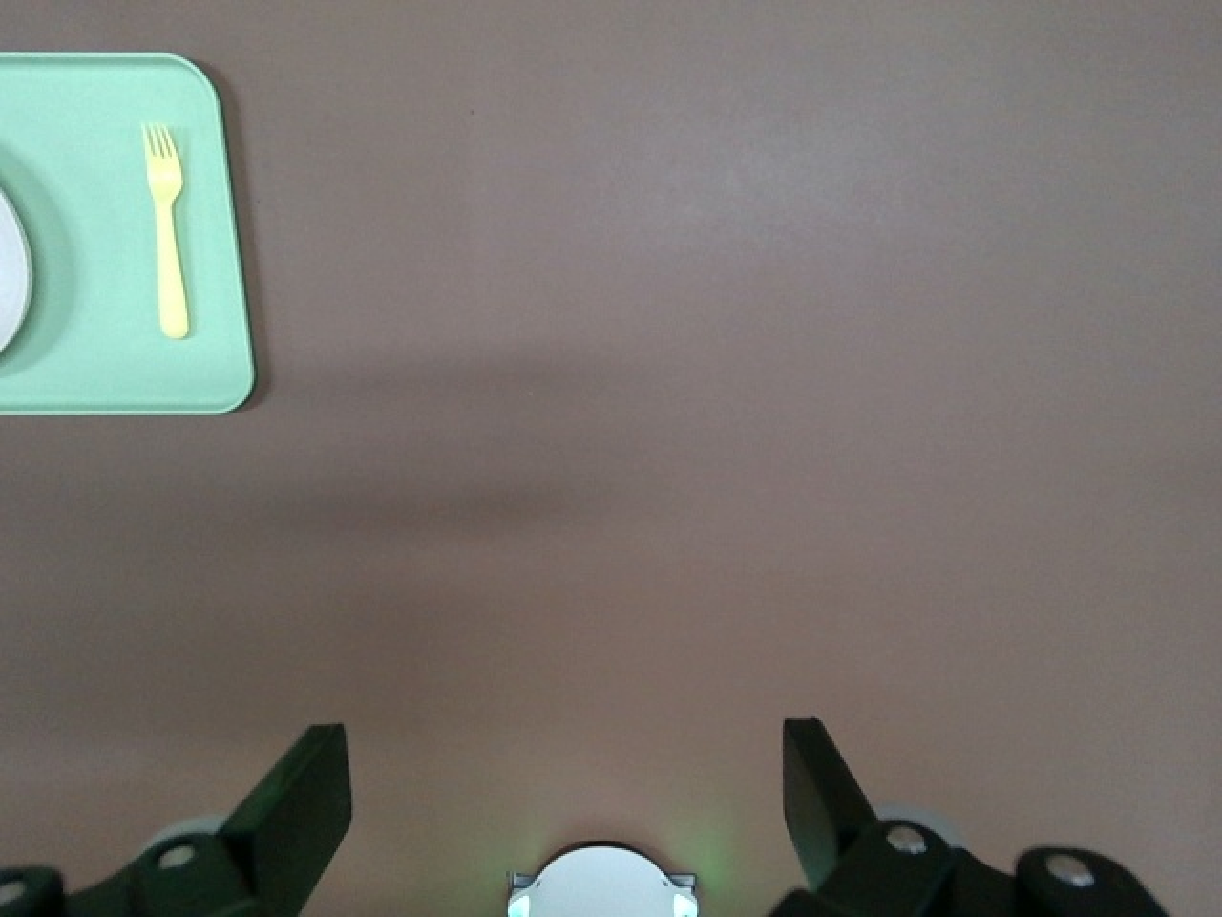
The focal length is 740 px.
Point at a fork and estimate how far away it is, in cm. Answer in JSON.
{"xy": [163, 163], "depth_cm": 55.4}
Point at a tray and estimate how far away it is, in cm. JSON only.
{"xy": [90, 352], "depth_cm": 59.7}
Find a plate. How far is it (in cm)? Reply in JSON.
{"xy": [14, 253], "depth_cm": 57.1}
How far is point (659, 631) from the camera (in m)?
0.66
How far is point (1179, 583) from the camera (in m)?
0.64
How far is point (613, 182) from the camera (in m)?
0.56
